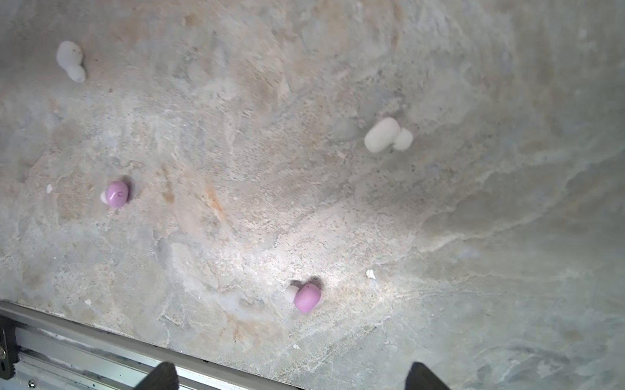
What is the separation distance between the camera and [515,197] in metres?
0.175

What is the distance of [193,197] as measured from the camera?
21.6 cm

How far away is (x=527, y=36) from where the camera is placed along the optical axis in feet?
0.550

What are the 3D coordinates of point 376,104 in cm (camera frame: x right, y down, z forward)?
(3.9, -5.3, 18.4)

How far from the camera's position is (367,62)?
0.601 feet

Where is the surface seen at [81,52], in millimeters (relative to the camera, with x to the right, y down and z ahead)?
(-193, -111, 221)

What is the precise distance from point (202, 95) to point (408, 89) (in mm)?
144

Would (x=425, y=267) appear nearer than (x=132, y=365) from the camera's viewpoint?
Yes

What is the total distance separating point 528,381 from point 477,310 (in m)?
0.053

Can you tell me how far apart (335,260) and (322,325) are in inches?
1.98

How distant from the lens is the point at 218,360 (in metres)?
0.228

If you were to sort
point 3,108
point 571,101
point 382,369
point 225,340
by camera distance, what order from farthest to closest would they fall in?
point 3,108 > point 225,340 > point 382,369 > point 571,101

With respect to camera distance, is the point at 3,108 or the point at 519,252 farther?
the point at 3,108

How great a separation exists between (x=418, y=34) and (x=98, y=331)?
1.207ft

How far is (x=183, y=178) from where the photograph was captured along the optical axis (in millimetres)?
216

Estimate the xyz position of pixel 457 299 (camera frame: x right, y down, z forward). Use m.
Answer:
(0.094, 0.065, 0.186)

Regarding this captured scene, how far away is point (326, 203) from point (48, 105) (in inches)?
10.41

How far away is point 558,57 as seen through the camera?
16.6 centimetres

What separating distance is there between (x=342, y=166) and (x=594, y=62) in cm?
13.7

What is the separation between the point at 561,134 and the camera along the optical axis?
16.9cm

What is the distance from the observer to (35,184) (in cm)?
24.9

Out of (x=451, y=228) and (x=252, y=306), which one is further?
(x=252, y=306)

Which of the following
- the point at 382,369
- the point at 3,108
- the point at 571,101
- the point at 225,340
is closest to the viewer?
the point at 571,101
